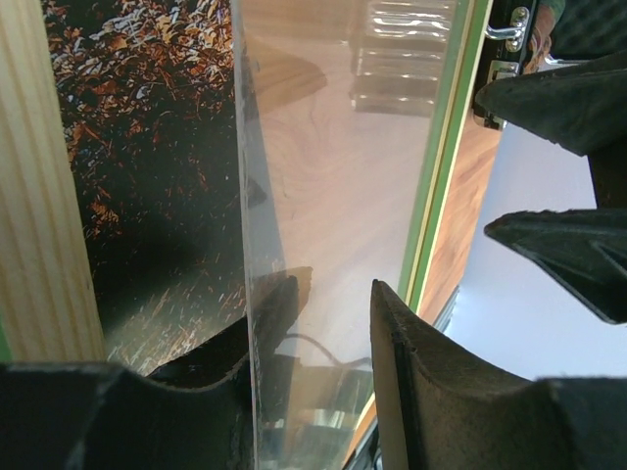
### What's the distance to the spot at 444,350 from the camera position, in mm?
about 86 millimetres

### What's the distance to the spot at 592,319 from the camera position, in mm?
about 713 millimetres

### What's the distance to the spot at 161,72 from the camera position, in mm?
about 103 millimetres

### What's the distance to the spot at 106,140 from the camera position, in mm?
about 95 millimetres

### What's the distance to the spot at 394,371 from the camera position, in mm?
about 87 millimetres

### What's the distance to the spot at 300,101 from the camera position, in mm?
about 167 millimetres

